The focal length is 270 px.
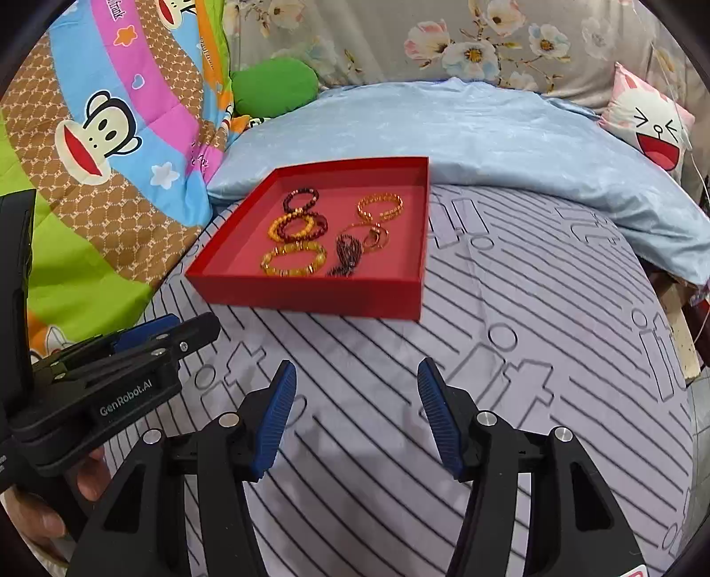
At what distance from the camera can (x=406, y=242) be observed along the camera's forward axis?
289mm

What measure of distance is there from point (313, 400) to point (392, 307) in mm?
94

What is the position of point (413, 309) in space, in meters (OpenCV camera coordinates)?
(0.044, 0.008, 0.210)

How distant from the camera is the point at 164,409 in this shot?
203 millimetres

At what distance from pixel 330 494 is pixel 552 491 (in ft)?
0.48

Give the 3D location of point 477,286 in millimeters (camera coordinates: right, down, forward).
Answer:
(110, -12, 234)

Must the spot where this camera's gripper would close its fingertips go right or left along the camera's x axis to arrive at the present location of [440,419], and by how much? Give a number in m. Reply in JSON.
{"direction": "right", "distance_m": 0.029}

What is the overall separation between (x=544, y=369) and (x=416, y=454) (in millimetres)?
117

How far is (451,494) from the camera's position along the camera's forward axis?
0.13 m

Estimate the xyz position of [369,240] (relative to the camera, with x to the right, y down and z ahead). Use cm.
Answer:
(1.5, -6.5, 30.1)

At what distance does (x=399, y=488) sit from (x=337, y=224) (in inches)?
11.36

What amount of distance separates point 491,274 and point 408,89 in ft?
2.82

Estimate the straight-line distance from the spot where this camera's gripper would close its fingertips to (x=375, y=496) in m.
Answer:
0.09

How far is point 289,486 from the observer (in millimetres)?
154

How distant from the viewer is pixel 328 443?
0.17 m

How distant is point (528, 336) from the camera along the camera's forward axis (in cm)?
19.2

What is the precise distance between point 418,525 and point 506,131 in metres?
0.62

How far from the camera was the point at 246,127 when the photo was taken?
28.27 inches

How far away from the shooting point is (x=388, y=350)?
21.1 centimetres

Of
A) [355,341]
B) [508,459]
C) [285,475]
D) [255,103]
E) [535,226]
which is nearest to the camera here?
[508,459]

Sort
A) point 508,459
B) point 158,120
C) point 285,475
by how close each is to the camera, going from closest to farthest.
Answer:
1. point 508,459
2. point 285,475
3. point 158,120

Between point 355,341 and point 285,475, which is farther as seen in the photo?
point 355,341

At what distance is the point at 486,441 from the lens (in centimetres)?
6.7

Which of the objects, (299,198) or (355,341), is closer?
(355,341)

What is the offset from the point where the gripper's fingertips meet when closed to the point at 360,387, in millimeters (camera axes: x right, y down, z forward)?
(2, 29, 66)

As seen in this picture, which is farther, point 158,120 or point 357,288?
point 158,120

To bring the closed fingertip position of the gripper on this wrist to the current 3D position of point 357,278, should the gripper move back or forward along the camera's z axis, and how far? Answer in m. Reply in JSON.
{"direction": "forward", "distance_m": 0.067}
